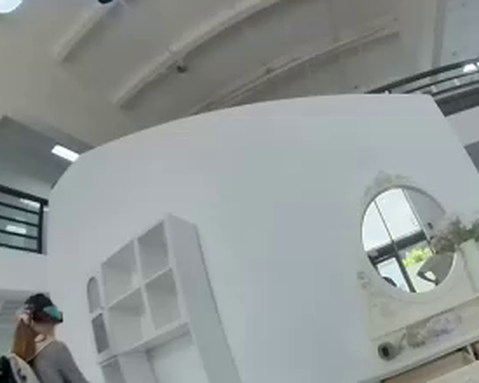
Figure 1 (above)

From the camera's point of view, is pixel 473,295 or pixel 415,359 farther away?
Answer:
Pixel 473,295, by depth.
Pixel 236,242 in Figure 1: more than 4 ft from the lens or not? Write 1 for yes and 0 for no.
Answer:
1
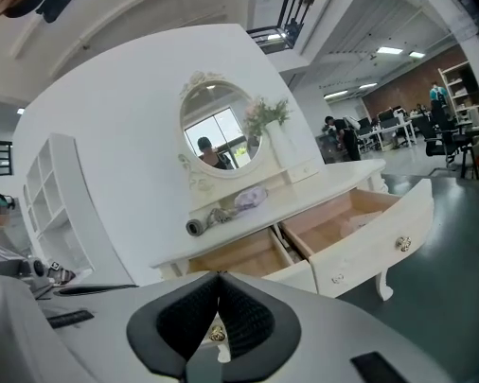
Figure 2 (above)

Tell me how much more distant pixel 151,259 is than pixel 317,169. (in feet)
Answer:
0.5 ft more distance.
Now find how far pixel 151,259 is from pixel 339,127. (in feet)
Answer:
Close to 15.6 ft.
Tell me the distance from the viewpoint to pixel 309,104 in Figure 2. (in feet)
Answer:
That's 11.7 ft.
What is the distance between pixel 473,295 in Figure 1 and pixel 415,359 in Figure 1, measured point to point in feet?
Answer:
Straight line: 1.5 ft.
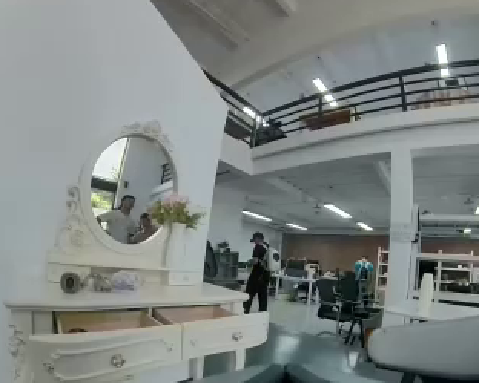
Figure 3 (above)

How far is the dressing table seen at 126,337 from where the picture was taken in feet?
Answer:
1.6 ft from the camera.
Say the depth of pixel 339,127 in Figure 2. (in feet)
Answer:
Approximately 11.0 ft.
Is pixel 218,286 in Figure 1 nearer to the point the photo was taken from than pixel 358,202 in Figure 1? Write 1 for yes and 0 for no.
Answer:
0
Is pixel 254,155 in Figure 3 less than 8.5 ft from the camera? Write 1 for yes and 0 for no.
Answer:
0
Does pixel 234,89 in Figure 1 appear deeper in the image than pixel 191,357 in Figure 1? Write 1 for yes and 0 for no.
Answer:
1
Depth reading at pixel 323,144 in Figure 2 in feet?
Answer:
Its depth is about 11.9 ft.
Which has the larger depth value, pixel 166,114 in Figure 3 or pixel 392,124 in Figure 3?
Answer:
pixel 392,124 in Figure 3
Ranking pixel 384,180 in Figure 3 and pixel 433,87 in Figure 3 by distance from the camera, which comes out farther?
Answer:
That's pixel 384,180 in Figure 3.
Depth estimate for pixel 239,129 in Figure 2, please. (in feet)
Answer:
About 2.6 ft.
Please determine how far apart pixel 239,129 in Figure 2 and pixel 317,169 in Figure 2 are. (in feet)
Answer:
About 1.6 ft.
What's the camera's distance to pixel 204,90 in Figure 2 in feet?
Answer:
Pixel 204,90 in Figure 2 sits about 2.5 ft away.
